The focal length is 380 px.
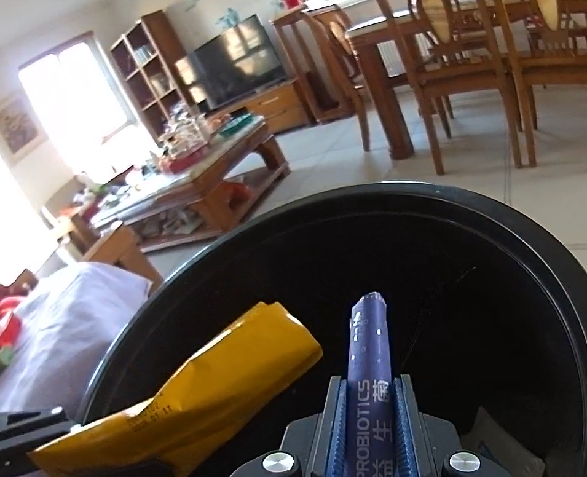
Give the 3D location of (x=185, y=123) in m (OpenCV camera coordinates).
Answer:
(-0.802, -0.843, 2.623)

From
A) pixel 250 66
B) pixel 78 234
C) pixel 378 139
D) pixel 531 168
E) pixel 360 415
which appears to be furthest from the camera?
pixel 250 66

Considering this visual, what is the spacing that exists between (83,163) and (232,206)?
274.8cm

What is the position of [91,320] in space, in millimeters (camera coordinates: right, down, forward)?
(-213, 74, 350)

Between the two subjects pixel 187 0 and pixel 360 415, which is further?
pixel 187 0

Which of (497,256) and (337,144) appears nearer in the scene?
(497,256)

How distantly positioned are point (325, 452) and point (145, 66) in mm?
4985

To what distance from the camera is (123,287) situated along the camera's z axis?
0.528 meters

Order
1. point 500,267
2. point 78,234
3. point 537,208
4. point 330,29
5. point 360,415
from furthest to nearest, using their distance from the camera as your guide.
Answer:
point 78,234
point 330,29
point 537,208
point 500,267
point 360,415

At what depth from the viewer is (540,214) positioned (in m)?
1.225

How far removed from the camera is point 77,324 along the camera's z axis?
347 millimetres

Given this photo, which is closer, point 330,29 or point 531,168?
point 531,168

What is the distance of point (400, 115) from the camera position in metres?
2.044

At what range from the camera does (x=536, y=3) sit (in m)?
1.079

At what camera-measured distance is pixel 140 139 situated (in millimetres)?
4673

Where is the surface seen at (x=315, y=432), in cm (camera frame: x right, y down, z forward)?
(0.4, 4.9, 8.8)

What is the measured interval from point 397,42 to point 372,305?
65.42 inches

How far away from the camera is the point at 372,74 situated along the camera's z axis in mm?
1898

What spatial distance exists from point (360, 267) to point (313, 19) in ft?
7.441

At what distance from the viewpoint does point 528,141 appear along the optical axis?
146.6cm

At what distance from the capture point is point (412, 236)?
218mm

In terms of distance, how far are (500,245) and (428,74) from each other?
1.688 meters

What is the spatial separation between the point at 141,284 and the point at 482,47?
171.9cm
